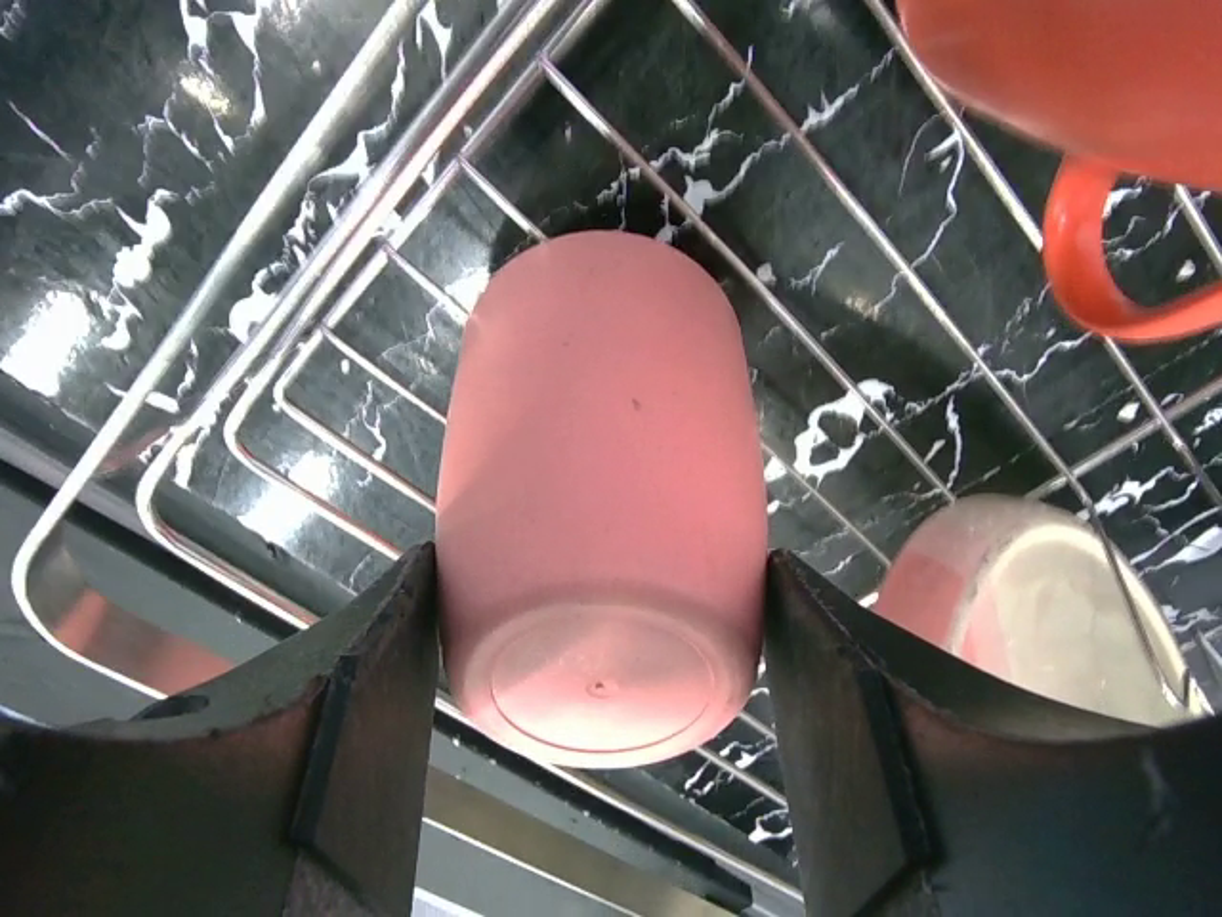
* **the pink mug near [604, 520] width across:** 59 mm
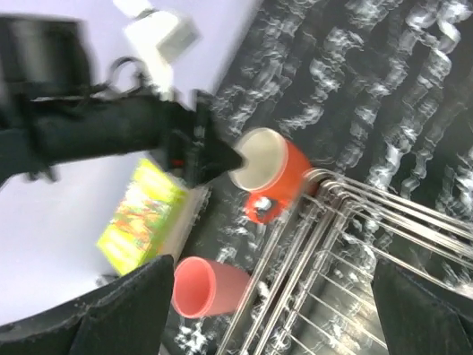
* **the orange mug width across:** 106 mm
